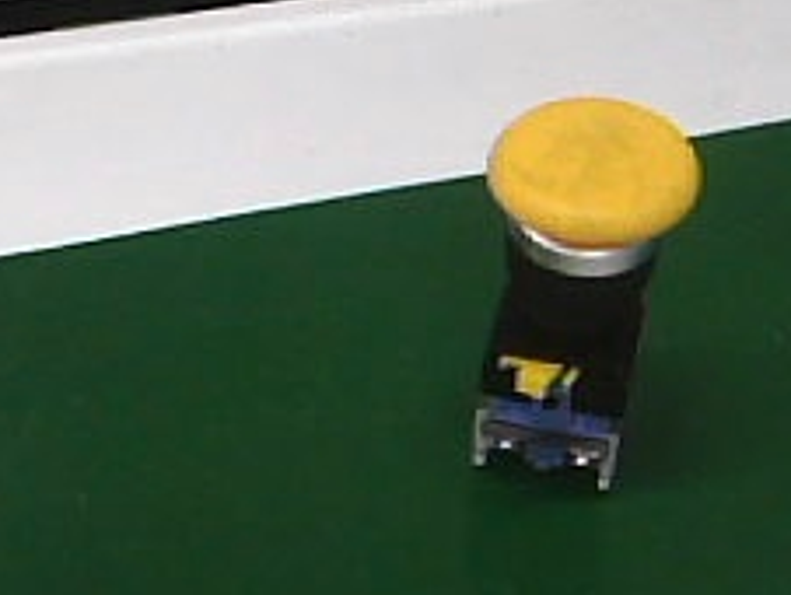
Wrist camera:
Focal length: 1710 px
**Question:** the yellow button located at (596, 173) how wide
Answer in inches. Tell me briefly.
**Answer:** 1.4 in or so.

